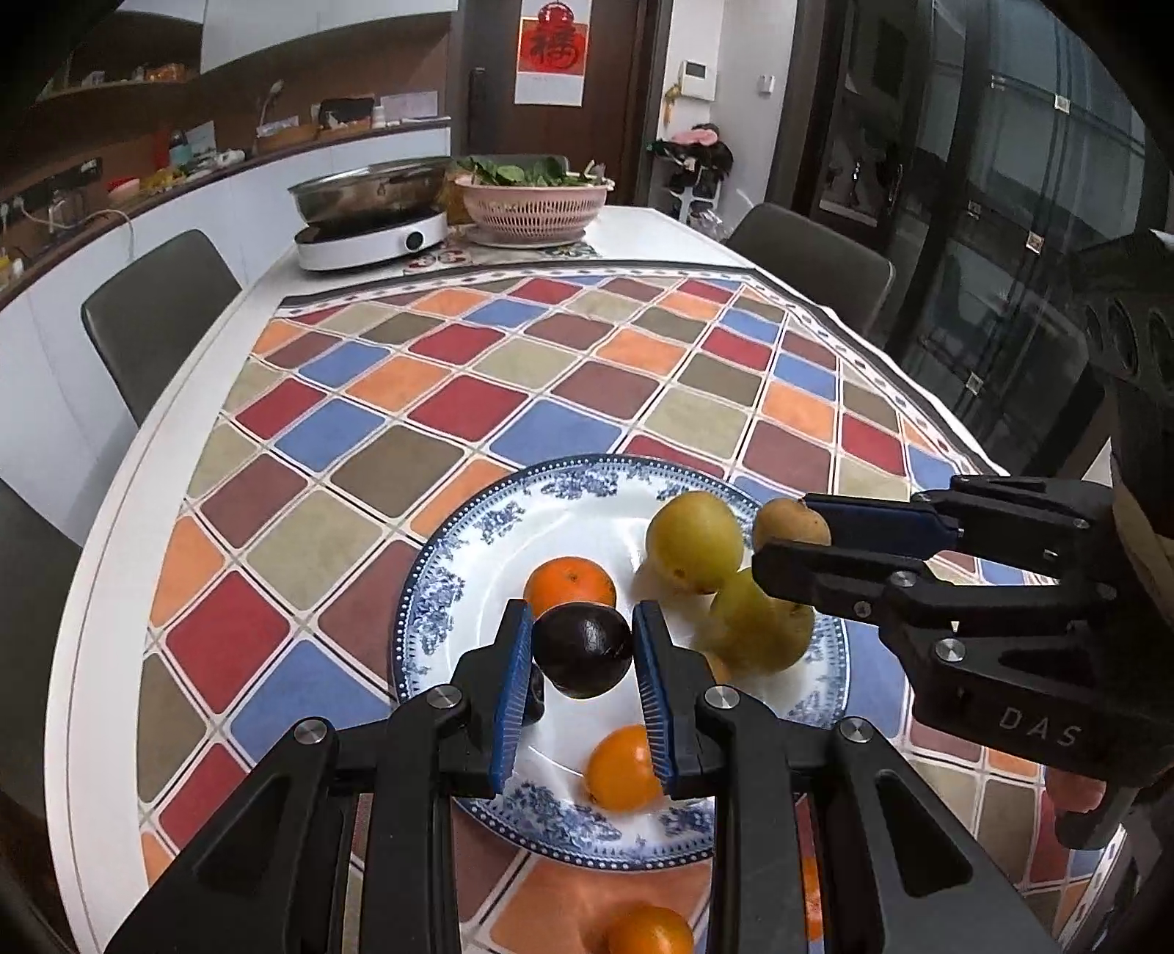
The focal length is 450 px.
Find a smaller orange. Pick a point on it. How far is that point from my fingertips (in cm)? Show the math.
Where the fingertips would meet: at (581, 616), depth ≈ 13.1 cm
Smaller orange: at (560, 581), depth ≈ 18.3 cm
Ahead = object depth − fingertip depth = 18.3 − 13.1 = 5.2 cm
Right of the fingertips ≈ -0.9 cm
Down from the fingertips ≈ -0.1 cm
Distance = √(ahead² + right² + down²) = √(5.2² + (-0.9)² + (-0.1)²) = 5.3 cm
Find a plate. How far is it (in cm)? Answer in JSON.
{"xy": [593, 508], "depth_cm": 24.9}
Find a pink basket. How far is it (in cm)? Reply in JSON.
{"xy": [527, 213], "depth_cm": 52.6}
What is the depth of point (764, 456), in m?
0.304
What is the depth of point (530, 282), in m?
0.494
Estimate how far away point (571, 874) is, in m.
0.129
